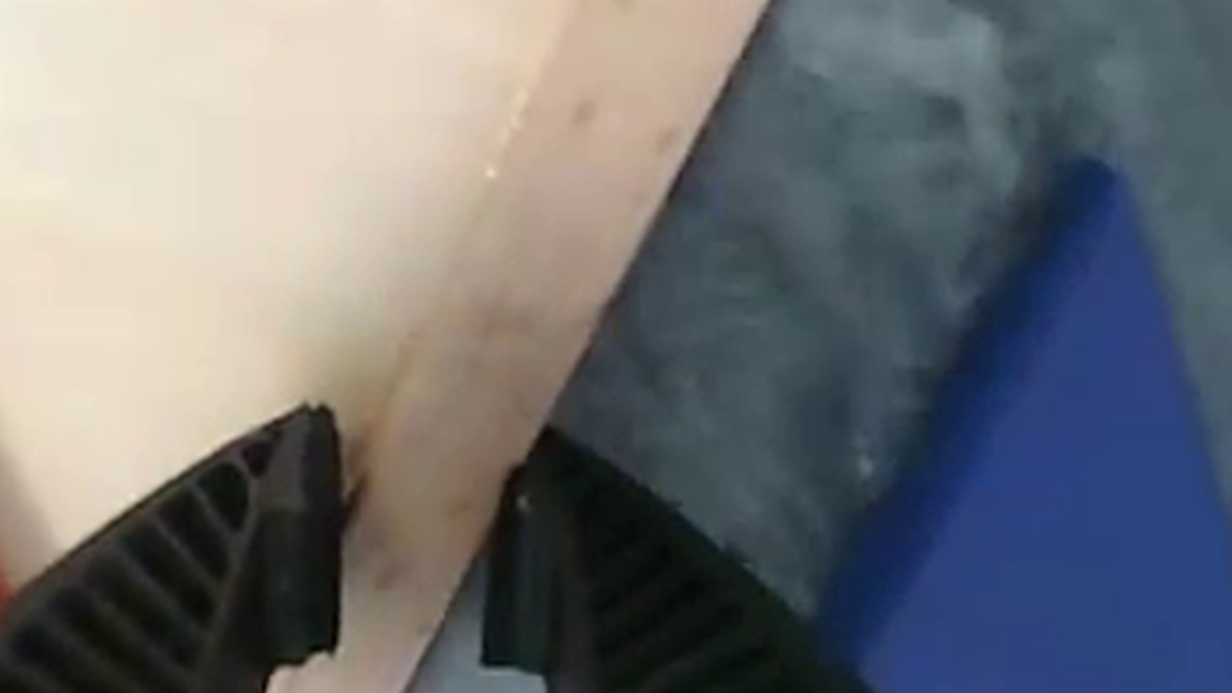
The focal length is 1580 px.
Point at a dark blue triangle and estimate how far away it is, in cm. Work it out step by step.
Location: (1048, 603)
Opposite edges: (853, 543), (1201, 435)
Size in the image = sqrt((1201 - 853)^2 + (543 - 435)^2) = 364 px
Physical size ≈ 2.7 cm
Distance from the camera = focal length * physical size / size in the image = 1580 * 2.7 / 364 = 11.7 cm
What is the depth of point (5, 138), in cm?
12.3
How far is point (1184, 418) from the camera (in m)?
0.12
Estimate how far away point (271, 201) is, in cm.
12.5
